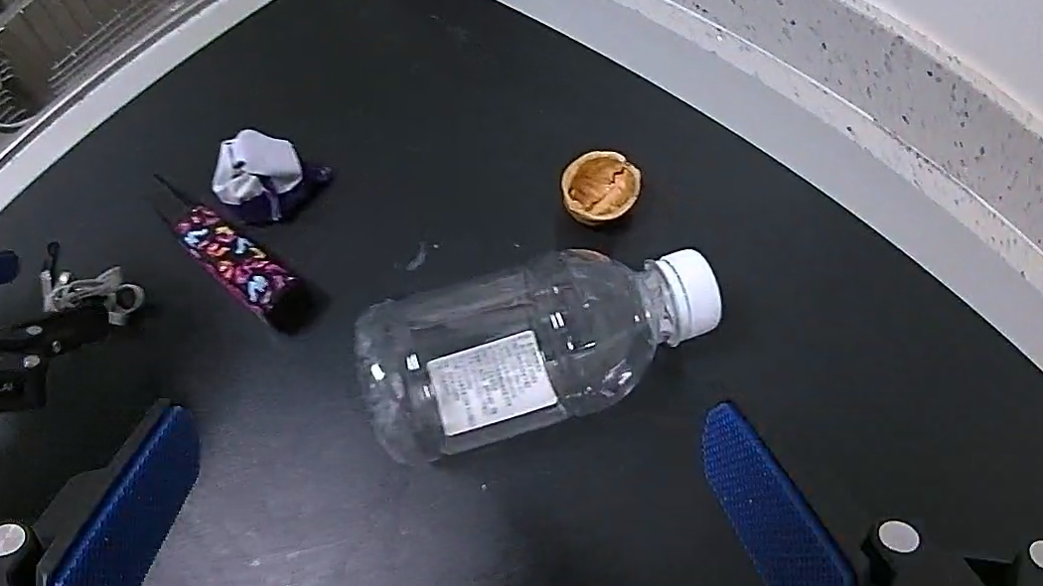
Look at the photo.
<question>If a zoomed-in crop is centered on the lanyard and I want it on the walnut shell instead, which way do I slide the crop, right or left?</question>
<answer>right</answer>
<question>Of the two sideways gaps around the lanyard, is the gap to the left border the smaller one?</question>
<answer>yes</answer>
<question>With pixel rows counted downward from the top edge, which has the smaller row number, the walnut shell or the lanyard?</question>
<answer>the walnut shell</answer>
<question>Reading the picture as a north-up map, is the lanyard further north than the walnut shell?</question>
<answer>no</answer>
